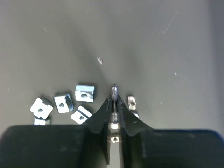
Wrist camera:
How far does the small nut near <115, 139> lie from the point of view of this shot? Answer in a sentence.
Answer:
By my estimate, the small nut near <115, 139> is 16.7 cm from the camera.
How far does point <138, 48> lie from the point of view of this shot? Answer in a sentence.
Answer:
By my estimate, point <138, 48> is 13.1 cm from the camera.
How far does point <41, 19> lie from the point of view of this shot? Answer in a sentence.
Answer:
By my estimate, point <41, 19> is 12.4 cm from the camera.
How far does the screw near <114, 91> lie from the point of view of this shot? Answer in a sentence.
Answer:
By my estimate, the screw near <114, 91> is 14.2 cm from the camera.
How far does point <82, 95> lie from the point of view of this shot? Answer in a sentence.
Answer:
By my estimate, point <82, 95> is 14.4 cm from the camera.
